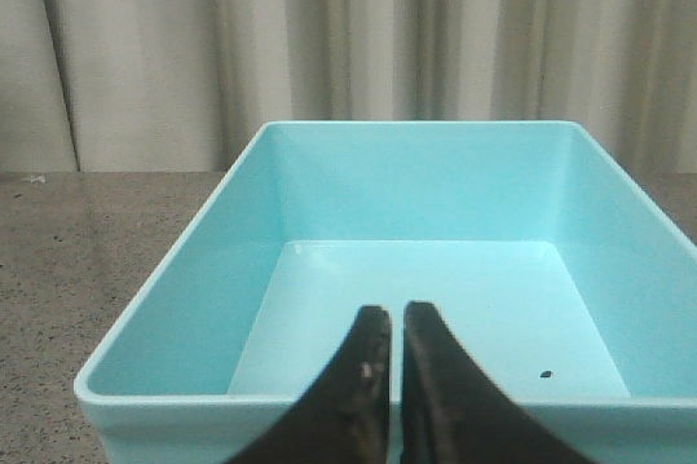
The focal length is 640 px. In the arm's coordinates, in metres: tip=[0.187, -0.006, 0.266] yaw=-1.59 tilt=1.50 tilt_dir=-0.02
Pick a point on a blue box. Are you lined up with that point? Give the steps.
Blue box: pixel (652, 304)
Where the gripper would land if lowered straight down: below the picture
Offset right in the picture ~ 0.138 m
Offset up in the picture ~ 0.174 m
Picture right, in the arm's axes = (cos(yaw), sin(yaw)) = (cos(-1.59), sin(-1.59)) = (-0.019, -1.000)
Picture up, in the arm's axes = (-sin(yaw), cos(yaw)) = (1.000, -0.019)
Move = offset right * picture right + offset up * picture up = 0.138 * (-0.019, -1.000) + 0.174 * (1.000, -0.019) = (0.171, -0.141) m
New position = tip + move = (0.187, -0.006) + (0.171, -0.141) = (0.358, -0.147) m
Length of the move = sqrt(0.171**2 + (-0.141)**2) = 0.222 m
Lined up (within 0.02 m)? 0.222 >= 0.02, so no
